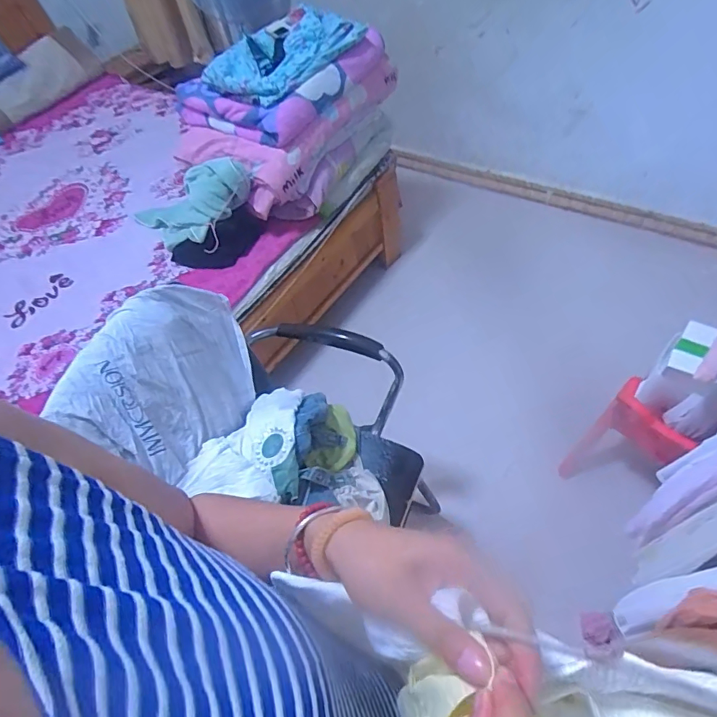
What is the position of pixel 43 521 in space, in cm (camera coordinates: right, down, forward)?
(-14.0, 7.2, 20.9)

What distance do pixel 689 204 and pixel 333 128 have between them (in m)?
1.534

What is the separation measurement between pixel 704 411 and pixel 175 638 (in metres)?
1.140

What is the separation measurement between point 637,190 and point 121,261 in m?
2.145

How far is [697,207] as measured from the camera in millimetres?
1997

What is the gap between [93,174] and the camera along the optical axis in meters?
2.287

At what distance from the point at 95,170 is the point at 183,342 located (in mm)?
1890

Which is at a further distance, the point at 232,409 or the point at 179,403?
the point at 232,409

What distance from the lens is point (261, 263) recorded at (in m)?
1.572

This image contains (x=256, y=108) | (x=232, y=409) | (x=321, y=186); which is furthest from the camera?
(x=321, y=186)

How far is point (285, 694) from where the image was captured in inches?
9.47

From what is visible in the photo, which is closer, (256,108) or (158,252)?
(256,108)

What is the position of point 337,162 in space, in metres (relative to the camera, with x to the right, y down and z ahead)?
(-0.076, -0.696, 1.685)

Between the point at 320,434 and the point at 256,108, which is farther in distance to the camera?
the point at 256,108

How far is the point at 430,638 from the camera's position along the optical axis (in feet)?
0.850

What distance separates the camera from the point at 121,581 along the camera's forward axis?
0.713ft

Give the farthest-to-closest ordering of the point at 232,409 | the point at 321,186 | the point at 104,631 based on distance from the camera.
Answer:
the point at 321,186
the point at 232,409
the point at 104,631

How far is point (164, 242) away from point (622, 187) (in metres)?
1.937

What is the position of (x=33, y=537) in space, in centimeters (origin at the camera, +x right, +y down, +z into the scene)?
(-13.9, 7.7, 20.2)

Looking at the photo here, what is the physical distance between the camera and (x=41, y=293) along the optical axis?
170.1cm

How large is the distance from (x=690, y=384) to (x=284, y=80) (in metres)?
1.370

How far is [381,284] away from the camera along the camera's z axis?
7.165 feet

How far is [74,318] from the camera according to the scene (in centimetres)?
165.4
